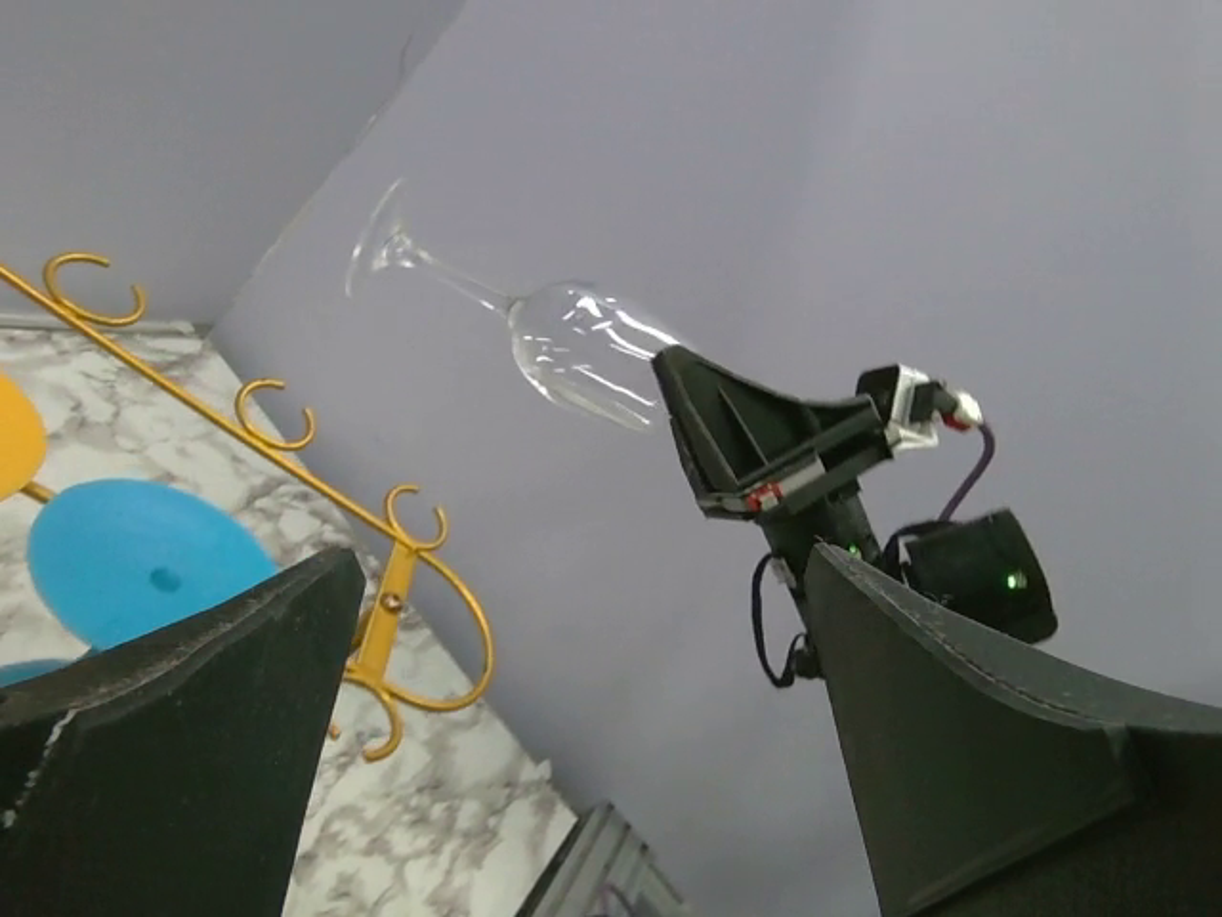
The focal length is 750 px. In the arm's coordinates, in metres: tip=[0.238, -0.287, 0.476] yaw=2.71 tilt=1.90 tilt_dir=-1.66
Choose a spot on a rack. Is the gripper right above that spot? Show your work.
Rack: at (379, 619)
Going straight down, the gripper lands: below the picture
Gap right in the picture ≈ 0.005 m
Gap up in the picture ≈ 0.116 m
Picture right, in the arm's axes = (cos(yaw), sin(yaw)) = (cos(2.71), sin(2.71)) = (-0.908, 0.418)
Picture up, in the arm's axes = (-sin(yaw), cos(yaw)) = (-0.418, -0.908)
Move = gap right × picture right + gap up × picture up = 0.005 × (-0.908, 0.418) + 0.116 × (-0.418, -0.908) = (-0.053, -0.103) m
Target = tip + move = (0.238, -0.287) + (-0.053, -0.103) = (0.185, -0.390) m
Distance to move = √((-0.053)² + (-0.103)²) = 0.116 m
Lined up (within 0.02 m)? 0.116 ≥ 0.02, so no
